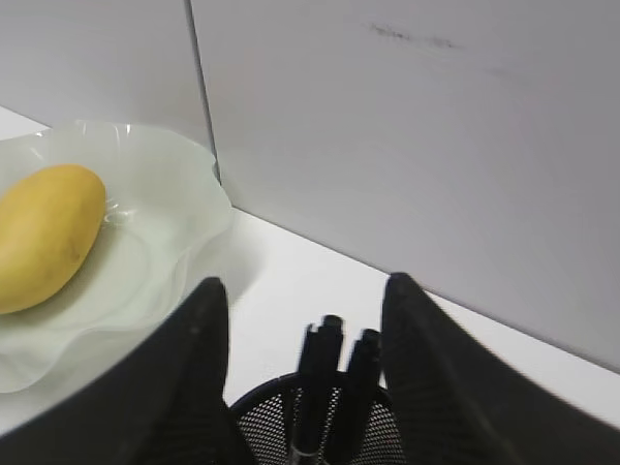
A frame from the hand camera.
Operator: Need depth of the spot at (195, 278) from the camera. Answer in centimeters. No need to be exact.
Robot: 33
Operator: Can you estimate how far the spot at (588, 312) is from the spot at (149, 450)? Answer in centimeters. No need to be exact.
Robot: 26
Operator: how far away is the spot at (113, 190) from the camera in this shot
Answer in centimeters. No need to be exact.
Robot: 38
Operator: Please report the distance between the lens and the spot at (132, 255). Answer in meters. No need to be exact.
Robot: 0.35
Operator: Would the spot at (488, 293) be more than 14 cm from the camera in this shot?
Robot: yes
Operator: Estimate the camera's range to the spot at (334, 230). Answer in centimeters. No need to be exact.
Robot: 34
